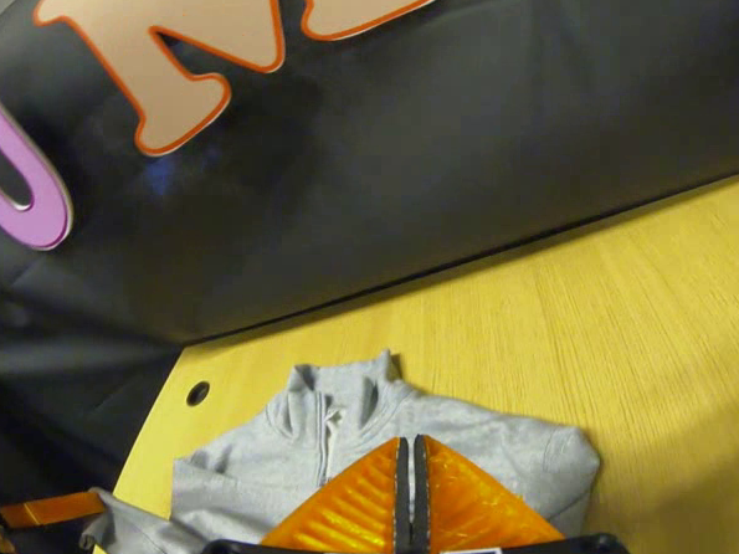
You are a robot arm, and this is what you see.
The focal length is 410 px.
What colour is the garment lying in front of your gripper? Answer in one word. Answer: Grey
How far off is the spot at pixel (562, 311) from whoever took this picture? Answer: 36.9cm
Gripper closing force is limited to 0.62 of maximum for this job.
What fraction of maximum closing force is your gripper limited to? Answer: 0.62 of maximum
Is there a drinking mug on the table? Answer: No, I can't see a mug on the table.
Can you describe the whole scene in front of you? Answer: A grey garment with a zip neck is spread out on a yellowish wood-grain table, with my orange gripper fingers over its lower part. Behind the table is a dark, shiny covering with large decorative letters on it, some peach with orange edges and one purple shape at the left.
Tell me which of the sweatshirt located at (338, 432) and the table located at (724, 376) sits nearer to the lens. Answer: The table
